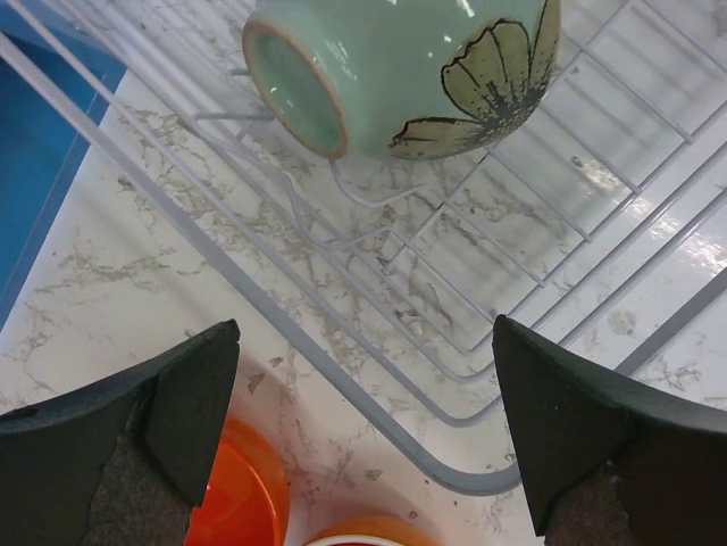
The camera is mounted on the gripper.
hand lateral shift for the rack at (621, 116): right: 127 mm
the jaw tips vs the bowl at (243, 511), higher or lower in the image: higher
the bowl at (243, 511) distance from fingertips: 184 mm
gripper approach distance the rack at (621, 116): 119 mm
